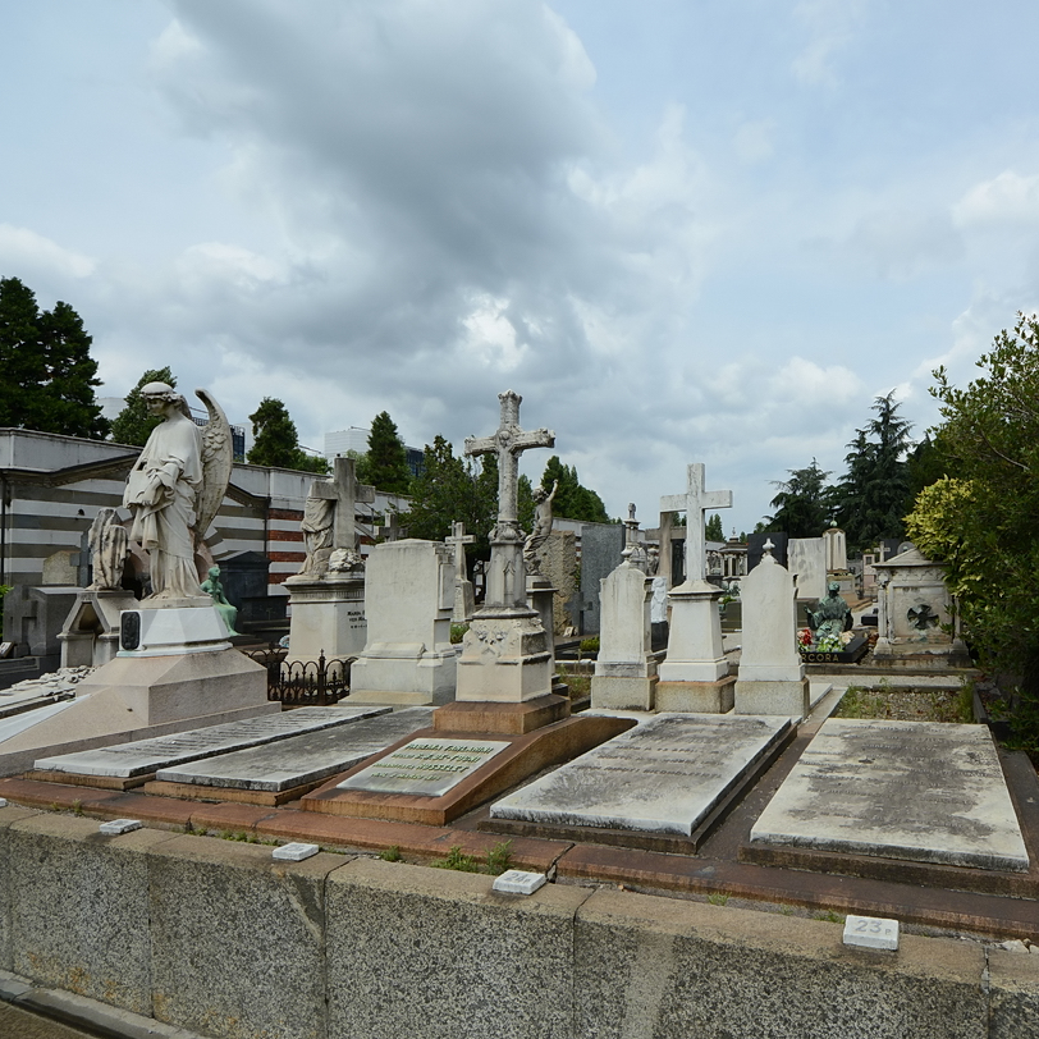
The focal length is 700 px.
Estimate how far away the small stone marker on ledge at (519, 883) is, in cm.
268.9
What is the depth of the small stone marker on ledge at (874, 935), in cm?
222.3
